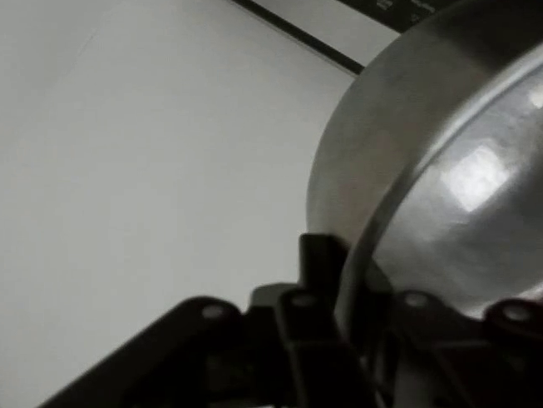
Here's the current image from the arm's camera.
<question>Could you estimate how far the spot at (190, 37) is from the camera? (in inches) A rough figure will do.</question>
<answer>24 inches</answer>
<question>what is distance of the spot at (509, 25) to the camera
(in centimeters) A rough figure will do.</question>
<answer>14 centimeters</answer>
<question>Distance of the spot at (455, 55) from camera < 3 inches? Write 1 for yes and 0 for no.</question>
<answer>0</answer>
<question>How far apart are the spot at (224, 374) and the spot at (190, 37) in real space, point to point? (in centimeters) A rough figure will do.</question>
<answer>54 centimeters</answer>
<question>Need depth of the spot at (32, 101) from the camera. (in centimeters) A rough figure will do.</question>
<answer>68 centimeters</answer>
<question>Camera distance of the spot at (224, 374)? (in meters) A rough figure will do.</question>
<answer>0.12 meters</answer>
